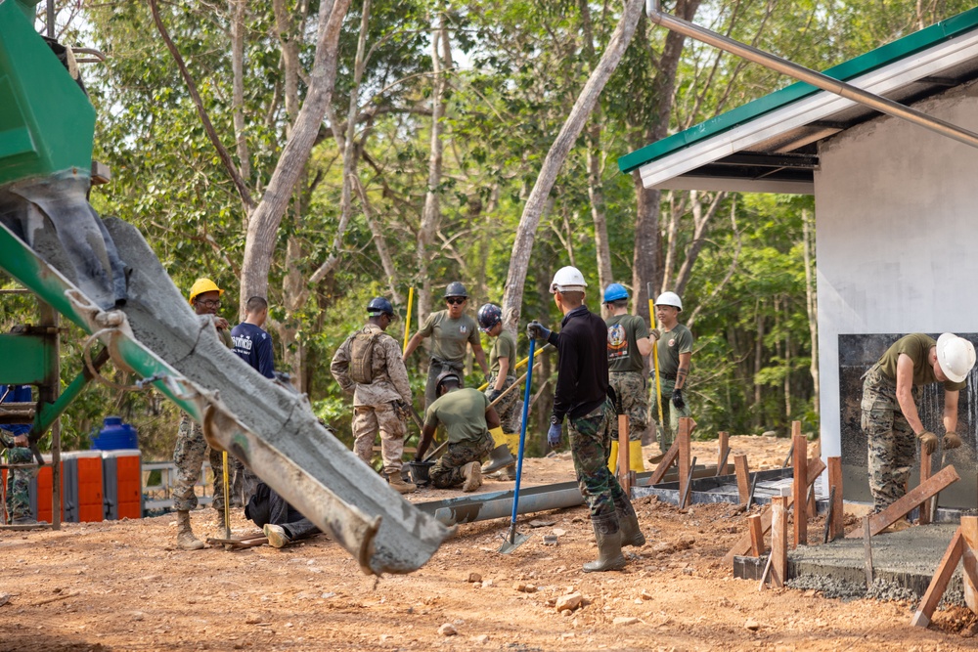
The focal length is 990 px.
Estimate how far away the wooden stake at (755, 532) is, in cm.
639.1
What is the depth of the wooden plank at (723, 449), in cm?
972.7
